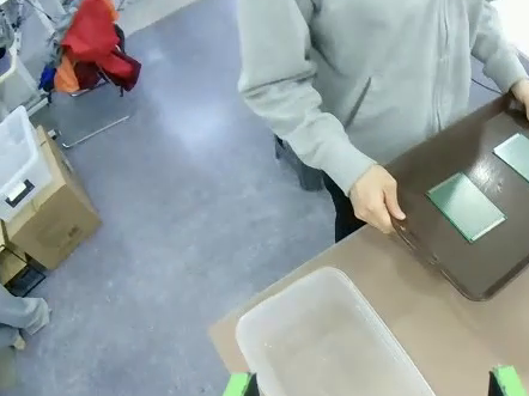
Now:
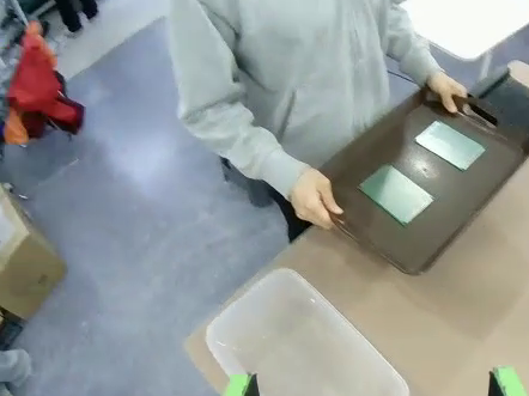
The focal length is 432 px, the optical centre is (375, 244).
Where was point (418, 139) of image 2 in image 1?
[496, 150]
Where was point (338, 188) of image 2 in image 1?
[403, 191]
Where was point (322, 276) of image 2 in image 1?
[371, 281]
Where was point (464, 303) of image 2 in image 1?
[518, 332]
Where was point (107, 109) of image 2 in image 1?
[165, 70]
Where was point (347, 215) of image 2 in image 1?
[409, 222]
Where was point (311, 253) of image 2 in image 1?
[361, 253]
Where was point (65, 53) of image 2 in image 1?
[128, 9]
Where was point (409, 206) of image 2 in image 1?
[478, 222]
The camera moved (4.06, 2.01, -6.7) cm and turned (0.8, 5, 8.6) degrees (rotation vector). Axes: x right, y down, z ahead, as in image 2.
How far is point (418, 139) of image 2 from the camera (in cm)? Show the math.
In image 1: (496, 150)
Lens distortion: too large to triangulate
Depth ≈ 83.6 cm
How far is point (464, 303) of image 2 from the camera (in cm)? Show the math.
In image 1: (518, 332)
Lens distortion: too large to triangulate
Depth ≈ 83.4 cm
